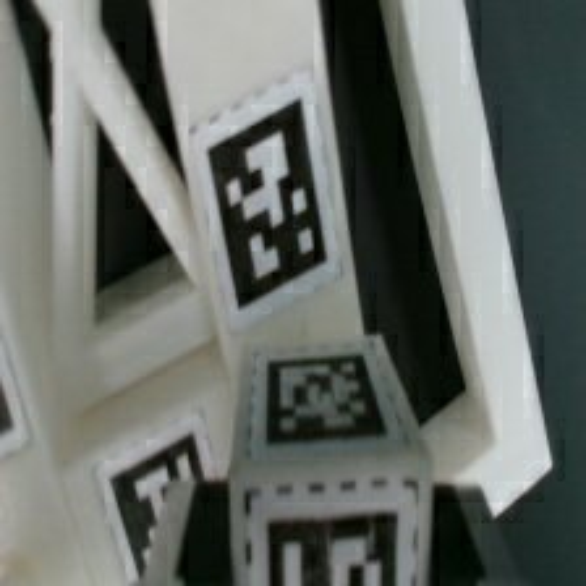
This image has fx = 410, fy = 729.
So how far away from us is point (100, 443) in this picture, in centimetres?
approximately 9.3 cm

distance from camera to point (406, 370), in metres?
approximately 0.197 m

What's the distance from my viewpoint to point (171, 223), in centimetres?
approximately 9.3 cm

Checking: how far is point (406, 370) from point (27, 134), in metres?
approximately 0.158 m

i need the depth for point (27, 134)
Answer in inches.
approximately 3.9 in

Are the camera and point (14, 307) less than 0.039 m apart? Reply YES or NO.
NO

